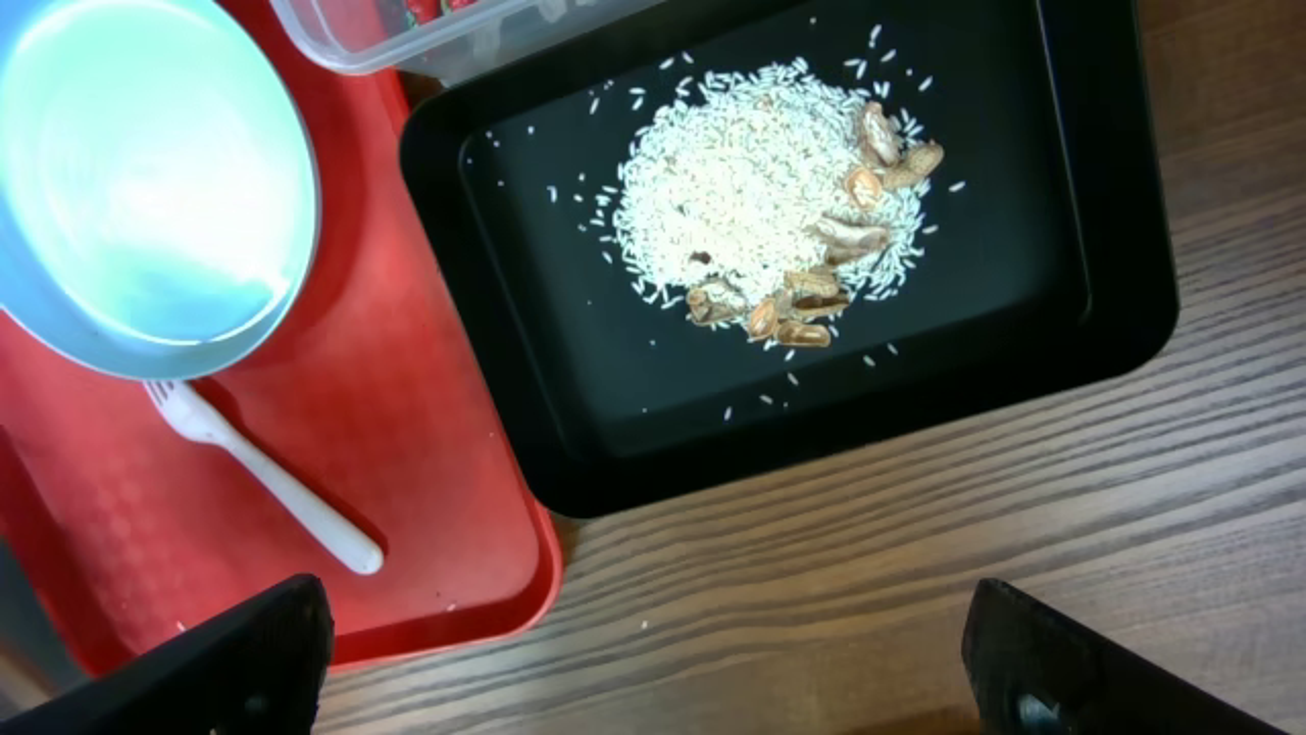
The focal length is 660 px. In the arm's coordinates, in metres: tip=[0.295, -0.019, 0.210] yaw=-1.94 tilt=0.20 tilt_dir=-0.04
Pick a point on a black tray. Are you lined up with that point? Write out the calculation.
Black tray: at (1031, 313)
Where the gripper would land: (680, 330)
Gap right in the picture: about 0.153 m
Gap up in the picture: about 0.012 m
Picture right, in the arm's axes = (cos(yaw), sin(yaw)) = (cos(-1.94), sin(-1.94)) = (-0.361, -0.933)
Picture up, in the arm's axes = (-sin(yaw), cos(yaw)) = (0.933, -0.361)
Move = gap right * picture right + gap up * picture up = 0.153 * (-0.361, -0.933) + 0.012 * (0.933, -0.361) = (-0.044, -0.147) m
Goal = tip + move = (0.295, -0.019) + (-0.044, -0.147) = (0.251, -0.166) m
Length of the move = sqrt((-0.044)^2 + (-0.147)^2) = 0.153 m
Lined up (within 0.02 m)? 0.153 >= 0.02, so no
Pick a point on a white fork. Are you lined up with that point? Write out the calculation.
White fork: at (196, 421)
Where the gripper would land: (680, 330)
Gap right in the picture: about -0.245 m
Gap up in the picture: about -0.052 m
Picture right, in the arm's axes = (cos(yaw), sin(yaw)) = (cos(-1.94), sin(-1.94)) = (-0.361, -0.933)
Picture up, in the arm's axes = (-sin(yaw), cos(yaw)) = (0.933, -0.361)
Move = gap right * picture right + gap up * picture up = -0.245 * (-0.361, -0.933) + (-0.052) * (0.933, -0.361) = (0.040, 0.247) m
Goal = tip + move = (0.295, -0.019) + (0.040, 0.247) = (0.335, 0.228) m
Length of the move = sqrt(0.040^2 + 0.247^2) = 0.250 m
Lined up (within 0.02 m)? 0.250 >= 0.02, so no
